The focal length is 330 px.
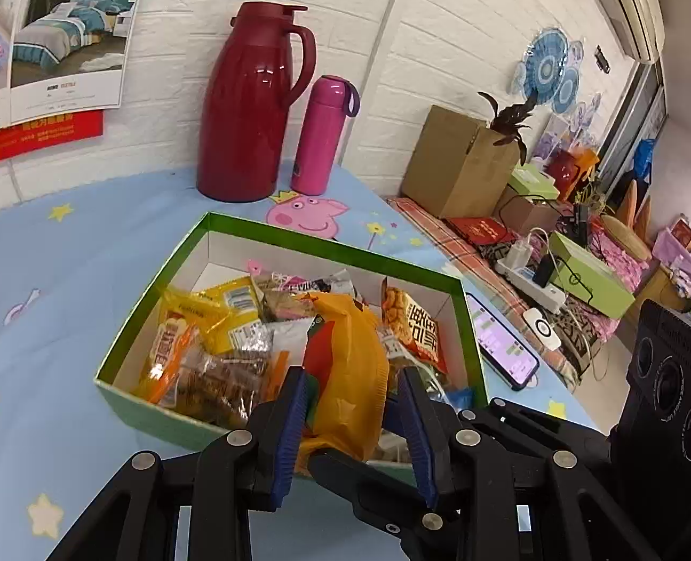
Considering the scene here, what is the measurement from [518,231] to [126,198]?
919 mm

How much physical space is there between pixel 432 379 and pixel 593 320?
73.4 cm

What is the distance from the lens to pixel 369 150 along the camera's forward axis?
28.15 inches

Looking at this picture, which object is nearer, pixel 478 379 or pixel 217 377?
pixel 217 377

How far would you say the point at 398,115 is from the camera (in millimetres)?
682

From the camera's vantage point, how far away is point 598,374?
1.455m

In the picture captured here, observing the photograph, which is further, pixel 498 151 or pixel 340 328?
pixel 498 151

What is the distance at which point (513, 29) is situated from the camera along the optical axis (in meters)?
0.610

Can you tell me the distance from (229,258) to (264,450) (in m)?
0.303

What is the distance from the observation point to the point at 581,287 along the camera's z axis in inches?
26.89

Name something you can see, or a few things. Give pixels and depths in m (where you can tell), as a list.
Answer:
- red jug [254, 103]: 0.390 m
- tablecloth [59, 258]
- orange snack packet [350, 370]: 0.113 m
- green box [299, 242]: 0.330 m

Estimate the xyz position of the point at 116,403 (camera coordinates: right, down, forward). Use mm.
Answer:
(-155, 81, 170)

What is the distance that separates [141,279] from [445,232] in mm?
625

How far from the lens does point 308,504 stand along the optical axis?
7.92 inches

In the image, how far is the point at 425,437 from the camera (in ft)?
0.262

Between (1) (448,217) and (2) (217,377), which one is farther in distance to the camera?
(1) (448,217)

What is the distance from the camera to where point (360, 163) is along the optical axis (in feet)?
2.399

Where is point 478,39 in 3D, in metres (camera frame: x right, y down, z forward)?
(0.323, -0.601, 0.603)
